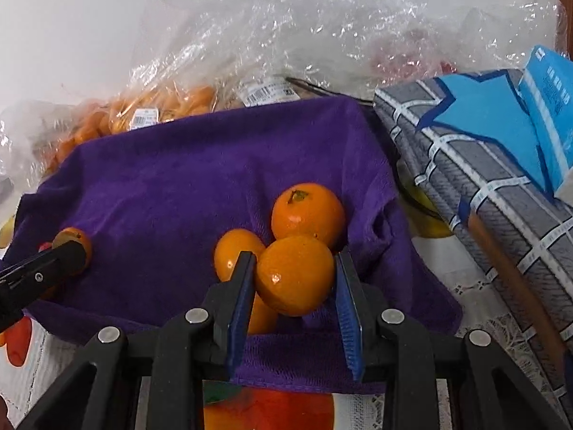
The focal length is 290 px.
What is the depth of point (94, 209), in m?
0.246
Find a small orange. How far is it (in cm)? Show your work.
Pixel: (295, 274)
Edge pixels: (295, 235), (295, 317)
Span in the image = 317 - 235 = 82 px
True span ≈ 3.1 cm
Distance = focal length × true span / span in the image = 290 × 3.1 / 82 = 11.0 cm
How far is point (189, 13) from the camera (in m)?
0.325
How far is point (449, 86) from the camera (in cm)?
21.0
